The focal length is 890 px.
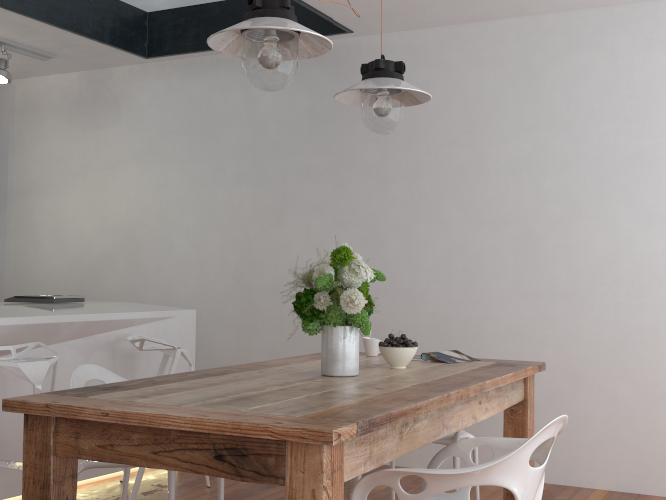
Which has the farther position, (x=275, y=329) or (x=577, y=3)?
(x=275, y=329)

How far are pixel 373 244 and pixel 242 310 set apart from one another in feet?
3.25

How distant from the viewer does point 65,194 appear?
247 inches

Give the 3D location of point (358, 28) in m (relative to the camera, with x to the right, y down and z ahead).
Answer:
(0.15, -1.28, 5.10)

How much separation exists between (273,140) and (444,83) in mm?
1159

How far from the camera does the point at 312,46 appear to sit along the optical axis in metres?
2.69

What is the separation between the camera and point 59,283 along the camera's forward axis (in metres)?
6.27

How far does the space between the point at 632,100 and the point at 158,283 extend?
3175 millimetres

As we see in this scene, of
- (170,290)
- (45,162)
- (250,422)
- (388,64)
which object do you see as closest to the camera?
(250,422)

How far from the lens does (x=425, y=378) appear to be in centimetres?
292

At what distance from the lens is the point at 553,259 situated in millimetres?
4704

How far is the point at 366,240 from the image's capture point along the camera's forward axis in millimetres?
5203

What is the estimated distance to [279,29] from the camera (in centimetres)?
253

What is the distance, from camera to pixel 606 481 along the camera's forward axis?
179 inches

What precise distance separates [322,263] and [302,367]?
1.50 feet

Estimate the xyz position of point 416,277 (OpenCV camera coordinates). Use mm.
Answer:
(478, 156, 5053)

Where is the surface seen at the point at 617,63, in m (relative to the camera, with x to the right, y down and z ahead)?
(1.48, -0.97, 4.59)

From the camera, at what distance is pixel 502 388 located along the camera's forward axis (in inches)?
126

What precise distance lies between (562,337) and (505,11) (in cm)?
177

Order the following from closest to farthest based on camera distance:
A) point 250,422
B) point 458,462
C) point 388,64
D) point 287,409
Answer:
1. point 250,422
2. point 287,409
3. point 388,64
4. point 458,462

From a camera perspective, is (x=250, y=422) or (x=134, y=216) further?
(x=134, y=216)

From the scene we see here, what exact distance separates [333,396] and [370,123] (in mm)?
1234

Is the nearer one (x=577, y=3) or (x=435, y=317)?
(x=577, y=3)
